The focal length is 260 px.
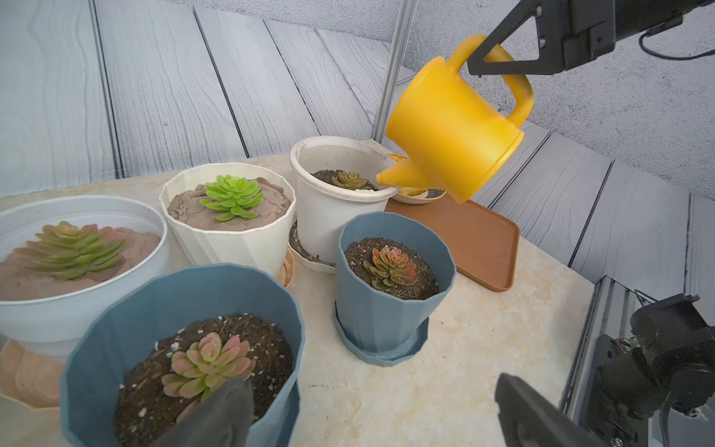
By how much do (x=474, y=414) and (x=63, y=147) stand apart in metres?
0.679

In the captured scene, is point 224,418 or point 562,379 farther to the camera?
point 562,379

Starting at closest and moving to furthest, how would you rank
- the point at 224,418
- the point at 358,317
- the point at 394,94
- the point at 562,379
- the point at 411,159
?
1. the point at 224,418
2. the point at 358,317
3. the point at 411,159
4. the point at 562,379
5. the point at 394,94

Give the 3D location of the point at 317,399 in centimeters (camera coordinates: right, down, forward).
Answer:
(-4.3, 17.7, 27.9)

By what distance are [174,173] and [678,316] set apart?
2.513 feet

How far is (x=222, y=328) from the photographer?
9.29 inches

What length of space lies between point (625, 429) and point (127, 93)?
0.834m

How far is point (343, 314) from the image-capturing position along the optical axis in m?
0.312

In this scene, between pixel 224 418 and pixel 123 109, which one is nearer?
pixel 224 418

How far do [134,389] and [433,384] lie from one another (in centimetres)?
29.5

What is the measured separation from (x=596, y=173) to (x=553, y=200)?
9.1cm

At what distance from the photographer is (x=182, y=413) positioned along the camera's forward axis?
0.598ft

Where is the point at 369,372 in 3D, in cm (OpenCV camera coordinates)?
(1.5, 16.9, 31.1)

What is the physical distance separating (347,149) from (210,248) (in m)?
0.271

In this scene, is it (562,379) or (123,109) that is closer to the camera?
(562,379)

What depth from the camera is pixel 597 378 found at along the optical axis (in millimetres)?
353

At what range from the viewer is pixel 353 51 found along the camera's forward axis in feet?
2.302

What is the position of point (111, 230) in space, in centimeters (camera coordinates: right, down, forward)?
(-23.0, 0.7, 25.5)

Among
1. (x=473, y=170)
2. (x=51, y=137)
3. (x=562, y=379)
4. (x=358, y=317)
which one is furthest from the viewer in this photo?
(x=51, y=137)

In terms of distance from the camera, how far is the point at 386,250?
32.3 cm

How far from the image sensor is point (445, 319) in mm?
397

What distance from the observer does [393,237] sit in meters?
0.362

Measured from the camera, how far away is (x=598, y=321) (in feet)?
1.476
